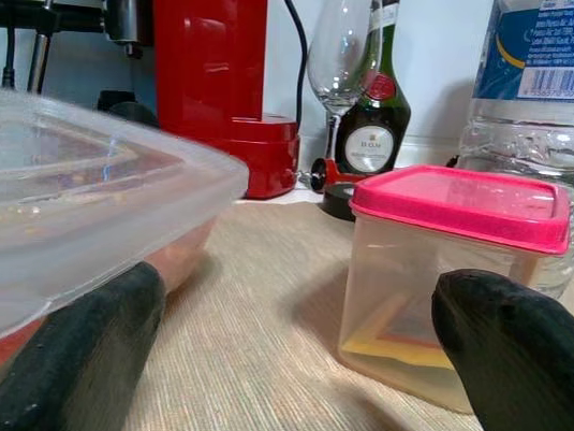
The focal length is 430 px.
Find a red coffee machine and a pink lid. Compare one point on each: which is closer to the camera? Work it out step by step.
Red coffee machine: at (210, 42), depth ≈ 37.3 cm
Pink lid: at (529, 203), depth ≈ 14.2 cm
Compare the depths: 14.2 < 37.3
Answer: pink lid
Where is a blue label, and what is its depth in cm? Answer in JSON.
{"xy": [546, 53], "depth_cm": 18.0}
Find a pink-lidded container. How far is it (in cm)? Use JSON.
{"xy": [429, 220], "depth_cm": 13.3}
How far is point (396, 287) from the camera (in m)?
0.145
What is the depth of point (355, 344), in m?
0.158
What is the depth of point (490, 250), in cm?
12.5
